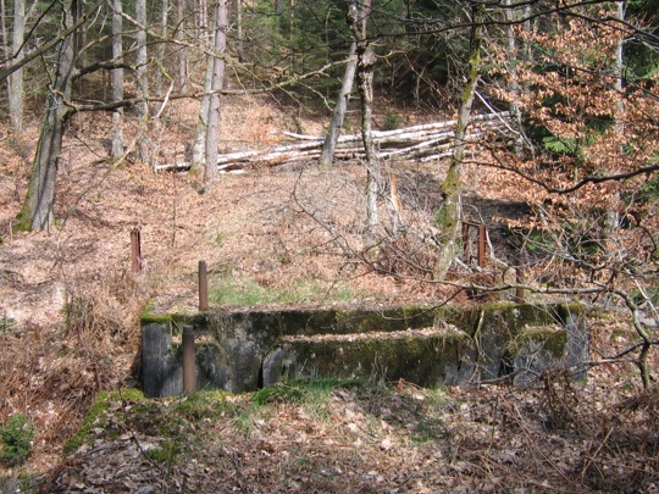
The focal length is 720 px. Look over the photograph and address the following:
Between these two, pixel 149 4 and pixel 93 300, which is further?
pixel 149 4

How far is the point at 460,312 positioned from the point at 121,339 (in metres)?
4.35

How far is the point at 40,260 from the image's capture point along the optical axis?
13.7 meters

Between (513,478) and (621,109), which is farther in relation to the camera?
(621,109)

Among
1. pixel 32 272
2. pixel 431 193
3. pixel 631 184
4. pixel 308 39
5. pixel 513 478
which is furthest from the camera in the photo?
pixel 308 39

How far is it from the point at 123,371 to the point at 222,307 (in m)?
1.49

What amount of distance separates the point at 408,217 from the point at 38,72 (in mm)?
15090

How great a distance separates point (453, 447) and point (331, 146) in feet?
50.6

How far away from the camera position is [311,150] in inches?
867

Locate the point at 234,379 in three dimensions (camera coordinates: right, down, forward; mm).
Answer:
(-1117, 1564, 8483)

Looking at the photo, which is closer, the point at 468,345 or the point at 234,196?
the point at 468,345

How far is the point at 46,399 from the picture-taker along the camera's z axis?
27.3ft

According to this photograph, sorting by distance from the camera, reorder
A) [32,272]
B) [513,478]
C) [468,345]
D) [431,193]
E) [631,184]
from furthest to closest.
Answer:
[431,193]
[32,272]
[631,184]
[468,345]
[513,478]

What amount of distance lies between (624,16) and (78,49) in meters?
10.3

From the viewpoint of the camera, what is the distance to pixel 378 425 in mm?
6567

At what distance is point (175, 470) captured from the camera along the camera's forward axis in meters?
5.18

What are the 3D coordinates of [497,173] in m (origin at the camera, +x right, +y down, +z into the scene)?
(3.09, -1.36, 13.37)

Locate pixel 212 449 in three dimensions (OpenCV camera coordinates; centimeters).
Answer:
(-94, 162, 578)

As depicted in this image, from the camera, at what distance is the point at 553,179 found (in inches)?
466

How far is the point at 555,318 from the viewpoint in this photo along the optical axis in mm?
8442

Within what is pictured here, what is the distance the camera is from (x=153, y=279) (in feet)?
36.0

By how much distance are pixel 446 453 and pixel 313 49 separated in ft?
11.5

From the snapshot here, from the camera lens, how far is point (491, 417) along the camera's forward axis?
21.4 feet
